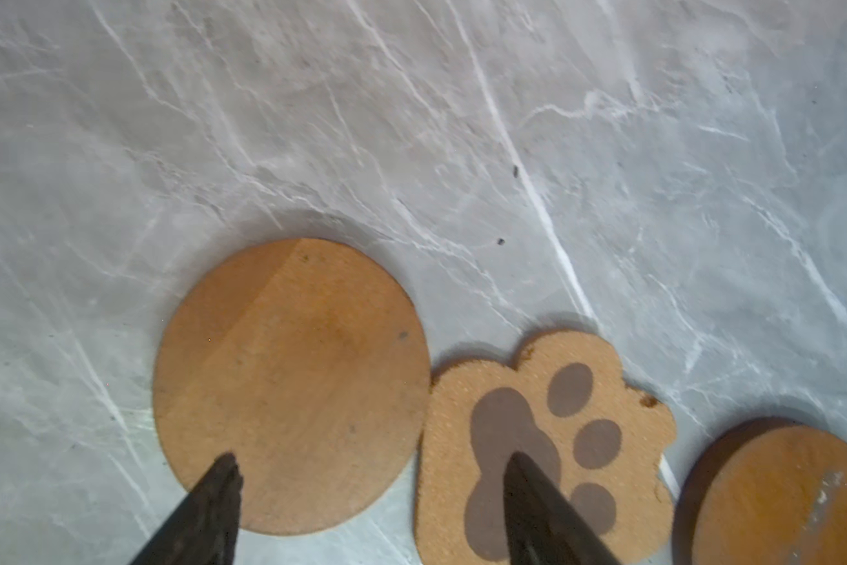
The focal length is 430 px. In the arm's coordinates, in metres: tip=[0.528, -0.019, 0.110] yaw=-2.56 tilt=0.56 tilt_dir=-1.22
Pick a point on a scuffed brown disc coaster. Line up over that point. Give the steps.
Scuffed brown disc coaster: at (292, 357)
Spot straight below the gripper: (340, 383)
Offset right in the picture ~ -0.019 m
Offset up in the picture ~ 0.010 m
Picture right, in the arm's axes = (cos(yaw), sin(yaw)) = (cos(-2.56), sin(-2.56)) = (-0.836, -0.549)
Picture up, in the arm's axes = (-sin(yaw), cos(yaw)) = (0.549, -0.836)
Move = offset right * picture right + offset up * picture up = -0.019 * (-0.836, -0.549) + 0.010 * (0.549, -0.836) = (0.021, 0.002) m
Goal = tip + move = (0.528, -0.019) + (0.021, 0.002) = (0.549, -0.017) m
Length of the move = sqrt(0.021**2 + 0.002**2) = 0.021 m
Already lined up (within 0.02 m)? 0.021 >= 0.02, so no
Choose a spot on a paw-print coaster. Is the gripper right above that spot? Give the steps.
Paw-print coaster: at (559, 408)
Spot straight below the gripper: (340, 383)
Offset right in the picture ~ 0.098 m
Offset up in the picture ~ -0.015 m
Picture right, in the arm's axes = (cos(yaw), sin(yaw)) = (cos(-2.56), sin(-2.56)) = (-0.836, -0.549)
Picture up, in the arm's axes = (-sin(yaw), cos(yaw)) = (0.549, -0.836)
Move = offset right * picture right + offset up * picture up = 0.098 * (-0.836, -0.549) + (-0.015) * (0.549, -0.836) = (-0.090, -0.041) m
Goal = tip + move = (0.528, -0.019) + (-0.090, -0.041) = (0.438, -0.060) m
Length of the move = sqrt((-0.090)**2 + (-0.041)**2) = 0.099 m
Lined up (within 0.02 m)? 0.099 >= 0.02, so no
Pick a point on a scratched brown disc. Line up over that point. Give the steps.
Scratched brown disc: at (783, 532)
Spot straight below the gripper: (340, 383)
Offset right in the picture ~ 0.205 m
Offset up in the picture ~ -0.070 m
Picture right, in the arm's axes = (cos(yaw), sin(yaw)) = (cos(-2.56), sin(-2.56)) = (-0.836, -0.549)
Picture up, in the arm's axes = (-sin(yaw), cos(yaw)) = (0.549, -0.836)
Move = offset right * picture right + offset up * picture up = 0.205 * (-0.836, -0.549) + (-0.070) * (0.549, -0.836) = (-0.210, -0.054) m
Goal = tip + move = (0.528, -0.019) + (-0.210, -0.054) = (0.318, -0.073) m
Length of the move = sqrt((-0.210)**2 + (-0.054)**2) = 0.217 m
Already lined up (within 0.02 m)? 0.217 >= 0.02, so no
